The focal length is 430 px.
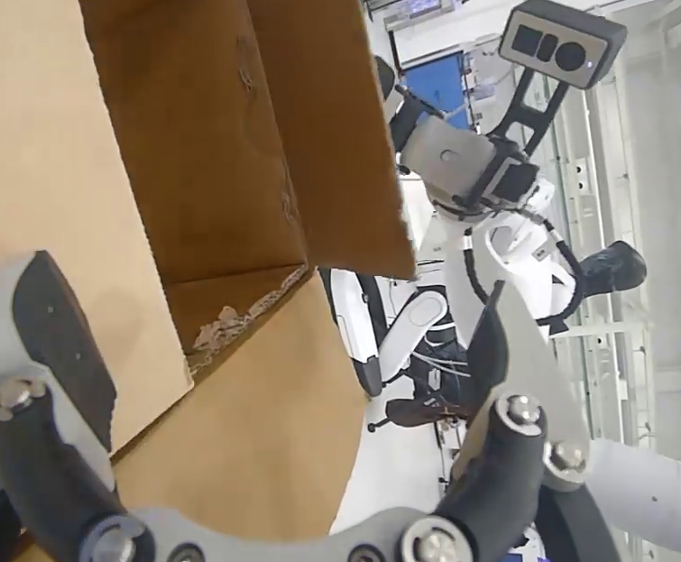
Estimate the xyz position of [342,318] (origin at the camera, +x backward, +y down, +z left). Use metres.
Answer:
(-1.892, 0.162, -0.009)

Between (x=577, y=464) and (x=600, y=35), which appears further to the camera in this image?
(x=600, y=35)

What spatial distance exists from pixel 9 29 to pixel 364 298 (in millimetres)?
1992

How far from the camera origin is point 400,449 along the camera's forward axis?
380.2cm

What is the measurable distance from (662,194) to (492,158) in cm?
919.2

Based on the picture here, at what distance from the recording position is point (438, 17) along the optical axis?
6.590 metres

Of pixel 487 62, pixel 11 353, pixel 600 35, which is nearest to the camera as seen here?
pixel 11 353

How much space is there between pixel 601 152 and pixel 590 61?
28.862ft

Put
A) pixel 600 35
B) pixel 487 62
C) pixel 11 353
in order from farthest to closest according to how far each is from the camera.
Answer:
1. pixel 487 62
2. pixel 600 35
3. pixel 11 353

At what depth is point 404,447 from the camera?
3921mm

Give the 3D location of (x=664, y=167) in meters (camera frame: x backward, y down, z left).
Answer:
(-7.571, -1.881, -5.339)

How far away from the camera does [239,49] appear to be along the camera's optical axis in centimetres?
30.2

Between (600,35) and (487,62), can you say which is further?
(487,62)

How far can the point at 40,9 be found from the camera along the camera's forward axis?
127mm

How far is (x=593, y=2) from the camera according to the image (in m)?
5.946

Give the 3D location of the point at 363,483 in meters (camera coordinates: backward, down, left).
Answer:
(-2.850, 1.297, -0.143)

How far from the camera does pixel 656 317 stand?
26.335 ft

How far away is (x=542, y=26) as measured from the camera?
275mm

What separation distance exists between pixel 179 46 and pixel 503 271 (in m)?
0.321

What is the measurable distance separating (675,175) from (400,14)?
5264mm

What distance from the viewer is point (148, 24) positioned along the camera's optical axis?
1.003 feet

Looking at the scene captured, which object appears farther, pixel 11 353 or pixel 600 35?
pixel 600 35

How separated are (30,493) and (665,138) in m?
9.405
